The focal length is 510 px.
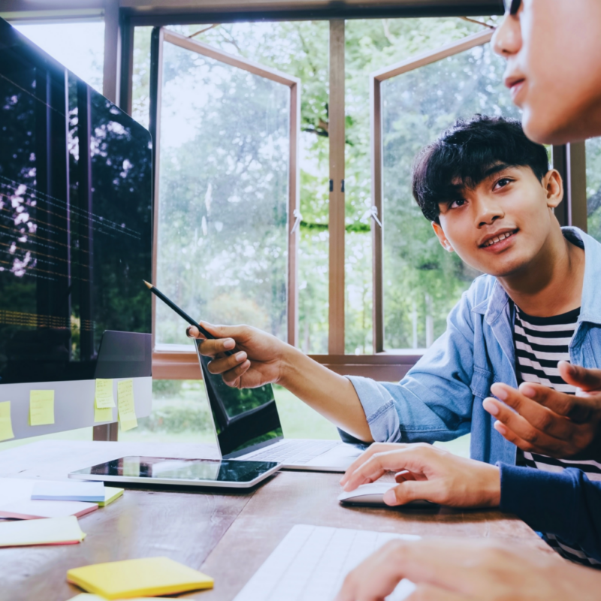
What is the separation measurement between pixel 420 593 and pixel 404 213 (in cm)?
196

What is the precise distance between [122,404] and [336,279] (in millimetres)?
1265

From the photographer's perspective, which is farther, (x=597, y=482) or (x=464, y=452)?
(x=464, y=452)

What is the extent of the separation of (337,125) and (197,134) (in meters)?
0.59

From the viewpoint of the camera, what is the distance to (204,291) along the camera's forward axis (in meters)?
2.13

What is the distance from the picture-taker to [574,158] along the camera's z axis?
6.59ft

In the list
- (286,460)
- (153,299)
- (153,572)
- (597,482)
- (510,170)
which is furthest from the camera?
(153,299)

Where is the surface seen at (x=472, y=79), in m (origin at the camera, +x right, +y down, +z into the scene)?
(0.70, -0.90, 2.10)

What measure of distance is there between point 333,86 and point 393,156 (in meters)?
0.38

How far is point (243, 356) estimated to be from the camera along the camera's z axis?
41.8 inches

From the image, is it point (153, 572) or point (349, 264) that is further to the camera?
point (349, 264)

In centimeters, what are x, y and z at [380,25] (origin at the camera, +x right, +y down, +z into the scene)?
(35, -120, 223)

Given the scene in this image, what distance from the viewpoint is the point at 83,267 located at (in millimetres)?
833

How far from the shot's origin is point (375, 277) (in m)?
2.10

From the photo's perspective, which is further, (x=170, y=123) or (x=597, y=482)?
(x=170, y=123)

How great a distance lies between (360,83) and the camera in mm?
2289

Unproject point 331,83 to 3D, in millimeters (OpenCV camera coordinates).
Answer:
(129, -900, 2123)

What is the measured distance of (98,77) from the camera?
221 centimetres

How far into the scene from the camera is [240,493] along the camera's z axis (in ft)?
2.47

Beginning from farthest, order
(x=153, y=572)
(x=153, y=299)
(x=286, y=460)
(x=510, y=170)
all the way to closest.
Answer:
(x=153, y=299) > (x=510, y=170) > (x=286, y=460) > (x=153, y=572)

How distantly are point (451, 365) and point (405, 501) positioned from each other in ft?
2.21

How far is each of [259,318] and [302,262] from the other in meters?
0.35

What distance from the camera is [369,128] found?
2230 mm
